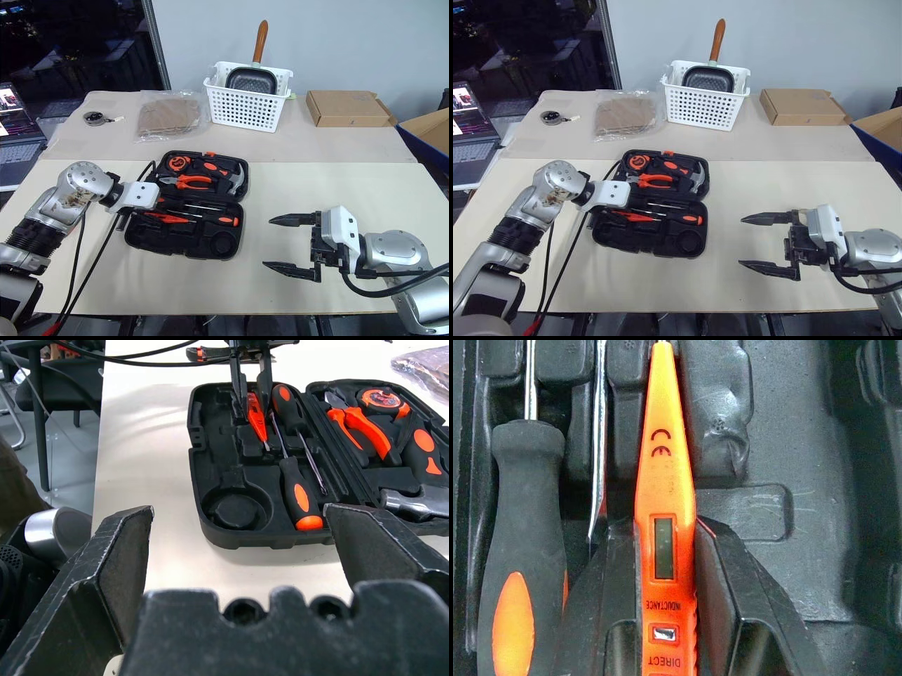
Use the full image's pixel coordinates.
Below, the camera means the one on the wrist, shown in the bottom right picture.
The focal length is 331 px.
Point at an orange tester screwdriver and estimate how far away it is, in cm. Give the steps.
Position in the image: (662, 516)
Edges: (634, 523), (694, 523)
Size in the image = 694 - 634 = 60 px
Actual size ~ 1.6 cm
Depth = focal length * actual size / size in the image = 331 * 1.6 / 60 = 8.8 cm
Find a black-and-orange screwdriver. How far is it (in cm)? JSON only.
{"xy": [525, 559], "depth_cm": 8.8}
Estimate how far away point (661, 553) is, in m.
0.085
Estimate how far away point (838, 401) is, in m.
0.104
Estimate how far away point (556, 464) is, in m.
0.095
